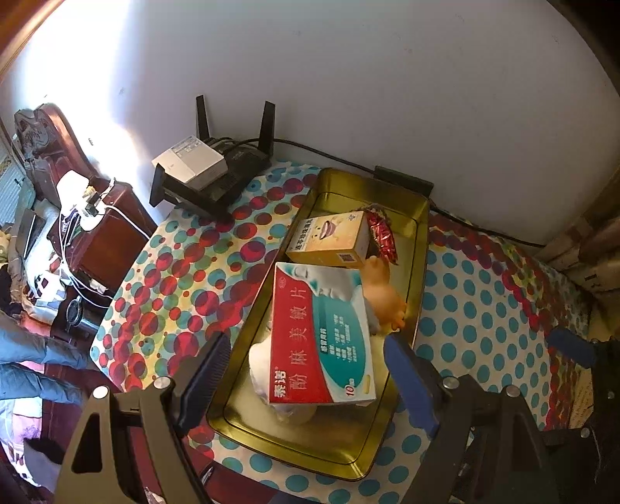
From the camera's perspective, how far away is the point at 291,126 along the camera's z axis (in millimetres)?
325

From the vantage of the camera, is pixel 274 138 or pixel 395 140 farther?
pixel 274 138

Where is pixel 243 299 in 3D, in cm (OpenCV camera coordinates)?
(-8.1, 3.6, 30.2)

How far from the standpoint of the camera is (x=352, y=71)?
0.724 feet

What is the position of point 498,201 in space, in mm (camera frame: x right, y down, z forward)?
(318, -116, 282)

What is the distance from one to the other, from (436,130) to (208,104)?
1.226 ft

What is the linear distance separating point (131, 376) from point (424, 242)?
1.521 ft

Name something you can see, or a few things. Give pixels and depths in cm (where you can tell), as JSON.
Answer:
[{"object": "red-and-teal medicine box", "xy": [322, 337]}, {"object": "black router", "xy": [226, 178], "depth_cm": 34.8}, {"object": "doll", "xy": [384, 299], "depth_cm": 24.7}, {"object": "red wrapper", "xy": [382, 237]}, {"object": "white box", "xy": [190, 163], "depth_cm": 33.2}, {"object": "wooden cabinet", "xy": [97, 233]}]

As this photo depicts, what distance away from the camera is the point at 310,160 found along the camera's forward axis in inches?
14.69

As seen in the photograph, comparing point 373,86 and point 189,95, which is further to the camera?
point 189,95

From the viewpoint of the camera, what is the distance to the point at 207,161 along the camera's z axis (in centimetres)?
33.0

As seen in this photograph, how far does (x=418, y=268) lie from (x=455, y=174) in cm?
16.7

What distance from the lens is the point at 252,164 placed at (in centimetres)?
35.9

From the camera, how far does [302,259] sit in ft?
0.971

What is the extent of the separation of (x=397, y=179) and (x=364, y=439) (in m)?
0.364

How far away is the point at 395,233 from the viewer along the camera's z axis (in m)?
0.318

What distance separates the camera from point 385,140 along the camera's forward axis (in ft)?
0.960

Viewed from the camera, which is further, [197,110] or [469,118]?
[197,110]
